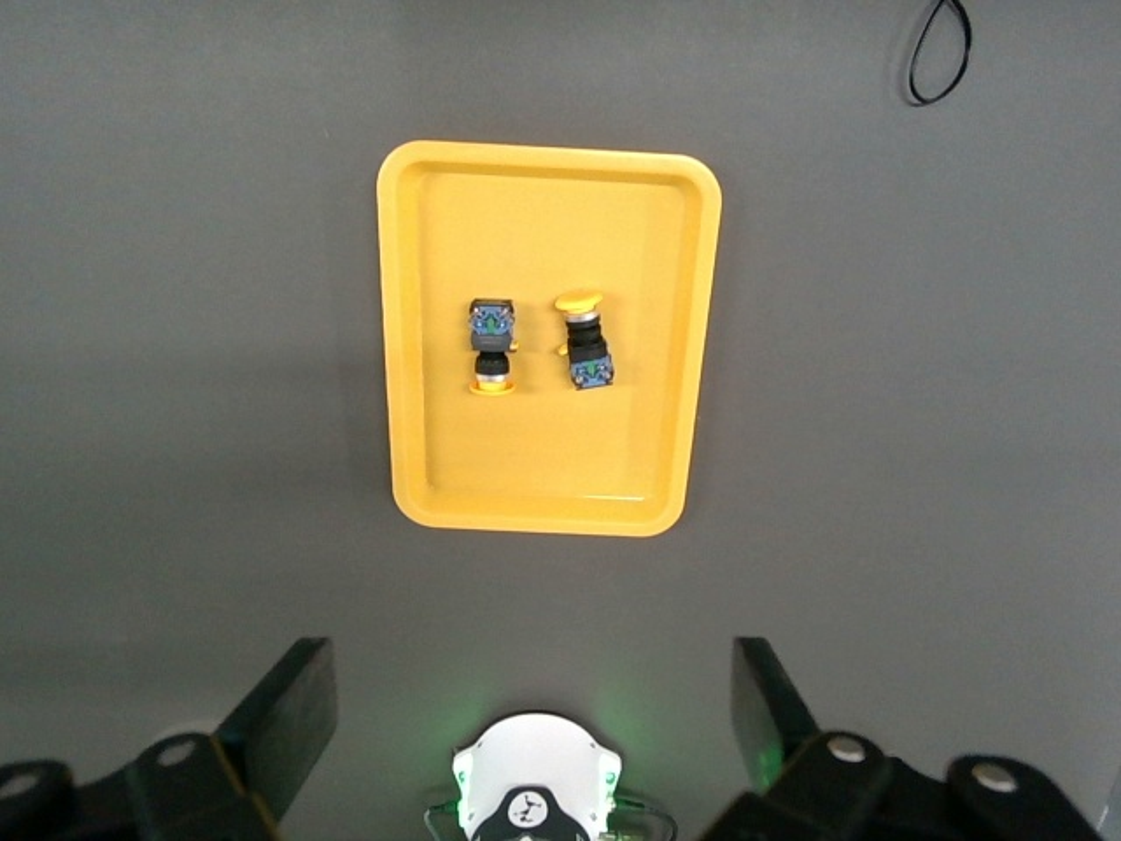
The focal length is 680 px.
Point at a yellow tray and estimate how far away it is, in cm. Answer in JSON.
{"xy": [519, 223], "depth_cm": 55.4}
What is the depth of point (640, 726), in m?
0.757
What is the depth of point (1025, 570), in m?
0.676
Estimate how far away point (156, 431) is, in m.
0.629
